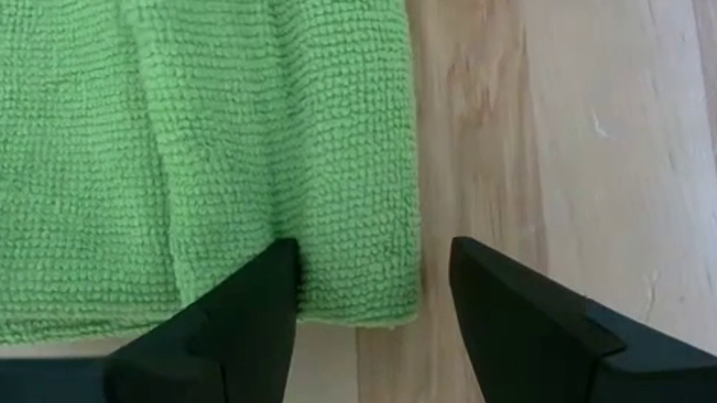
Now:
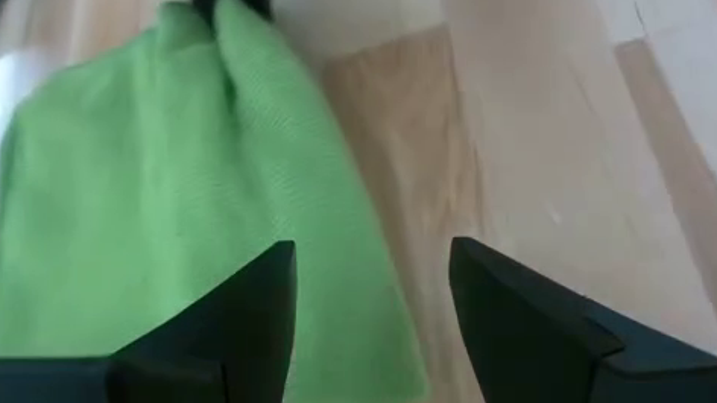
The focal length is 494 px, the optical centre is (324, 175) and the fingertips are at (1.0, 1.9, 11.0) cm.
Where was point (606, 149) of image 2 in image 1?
[659, 66]
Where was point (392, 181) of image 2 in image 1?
[424, 45]
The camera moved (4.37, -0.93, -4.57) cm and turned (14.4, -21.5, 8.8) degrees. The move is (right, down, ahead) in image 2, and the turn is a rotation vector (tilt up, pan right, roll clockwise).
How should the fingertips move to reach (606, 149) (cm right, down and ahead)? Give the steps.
In image 1: (659, 66)
Lens distortion: small
Without the rotation = (659, 66) rotated by (-14.4, 21.5, -8.8) degrees = (990, 87)
Shift in x = 990 - 606 = 384 px
Pixels from centre = 990 - 324 = 666 px
Depth = (focal length * move right - pixels from centre * move ahead) / shift = (494 * 4.37 - 666 * (-4.57)) / 384 = (2158.78 - (-3043.62)) / 384 = 5202.4 / 384 = 13.5 cm
Right of the camera = (x - centre x) * depth / focal length = (606 - 324) * 13.5 / 494 = 7.7 cm
Down from the camera = (y - centre y) * depth / focal length = (149 - 175) * 13.5 / 494 = -0.7 cm
Offset = (right, down, depth) - fingertips = (7.7, -0.7, 13.5) - (1.0, 1.9, 11.0) = (6.7, -2.6, 2.5) cm
Between the fingers? no
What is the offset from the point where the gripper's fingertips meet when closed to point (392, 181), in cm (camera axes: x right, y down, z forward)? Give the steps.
In image 1: (424, 45)
Lens distortion: small
Without the rotation = (424, 45) rotated by (-14.4, 21.5, -8.8) degrees = (620, 132)
Shift in x = 620 - 392 = 228 px
Pixels from centre = 620 - 324 = 296 px
Depth = (focal length * move right - pixels from centre * move ahead) / shift = (494 * 4.37 - 296 * (-4.57)) / 228 = (2158.78 - (-1352.72)) / 228 = 3511.5 / 228 = 15.4 cm
Right of the camera = (x - centre x) * depth / focal length = (392 - 324) * 15.4 / 494 = 2.1 cm
Down from the camera = (y - centre y) * depth / focal length = (181 - 175) * 15.4 / 494 = 0.2 cm
Offset = (right, down, depth) - fingertips = (2.1, 0.2, 15.4) - (1.0, 1.9, 11.0) = (1.1, -1.7, 4.4) cm
Between the fingers? no
